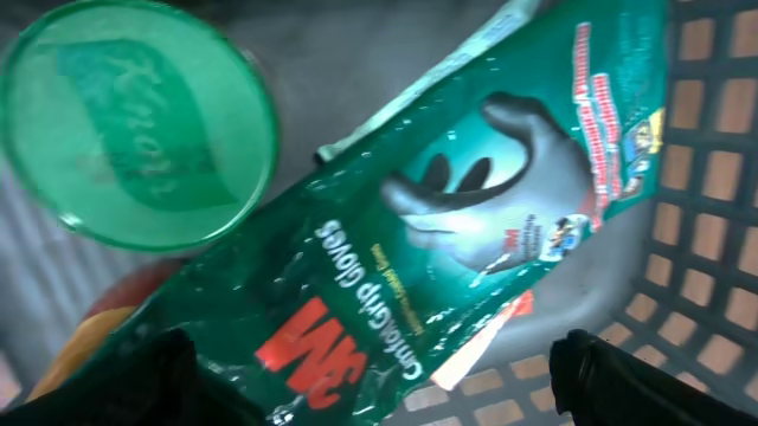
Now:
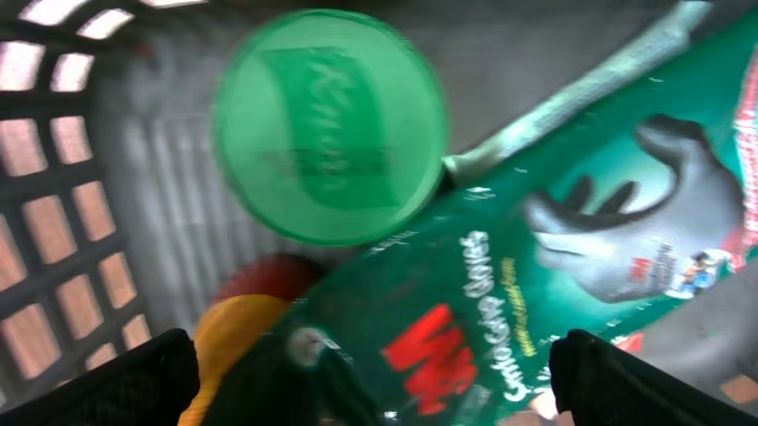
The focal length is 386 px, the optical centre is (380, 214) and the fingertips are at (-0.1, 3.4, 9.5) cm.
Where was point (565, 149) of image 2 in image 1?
[411, 130]
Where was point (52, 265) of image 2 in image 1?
out of view
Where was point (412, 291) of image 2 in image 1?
[276, 289]
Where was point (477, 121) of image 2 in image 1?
[349, 108]
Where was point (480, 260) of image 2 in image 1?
[340, 249]
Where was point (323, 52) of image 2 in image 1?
[120, 45]
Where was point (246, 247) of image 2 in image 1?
[122, 259]
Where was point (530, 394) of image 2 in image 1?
[427, 370]
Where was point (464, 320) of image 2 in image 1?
[340, 310]
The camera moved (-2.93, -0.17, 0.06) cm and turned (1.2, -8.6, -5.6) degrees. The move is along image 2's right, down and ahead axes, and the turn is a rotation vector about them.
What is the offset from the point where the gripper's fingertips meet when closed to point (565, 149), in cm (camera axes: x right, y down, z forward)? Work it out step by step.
Match in image 1: (411, 130)
Lens distortion: small
Without the rotation = (411, 130) rotated by (-1.2, 8.6, 5.6) degrees = (478, 143)
Shift in x = 478 − 565 = -87 px
Pixels from centre = 478 − 380 = 98 px
Depth = (focal length × move right − pixels from centre × move ahead) ÷ shift = (386 × (-2.93) − 98 × 0.06) ÷ (-87) = (-1130.98 − 5.88) ÷ (-87) = -1136.86 ÷ (-87) = 13.1 cm
Right of the camera = (x − centre x) × depth ÷ focal length = (565 − 380) × 13.1 ÷ 386 = 6.3 cm
Down from the camera = (y − centre y) × depth ÷ focal length = (149 − 214) × 13.1 ÷ 386 = -2.2 cm
From the fingertips = (right, down, depth) − fingertips = (6.3, -2.2, 13.1) − (-0.1, 3.4, 9.5) = (6.4, -5.6, 3.6) cm
Between the fingers? no
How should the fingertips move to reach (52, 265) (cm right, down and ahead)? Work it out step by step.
Match in image 1: out of view, so can't triangulate
Depth ≈ 14.8 cm
Right of the camera ≈ -12.8 cm
Down from the camera ≈ 2.0 cm
From the fingertips = (right, down, depth) − fingertips = (-12.8, 2.0, 14.8) − (-0.1, 3.4, 9.5) = (-12.7, -1.4, 5.3) cm
Between the fingers? no
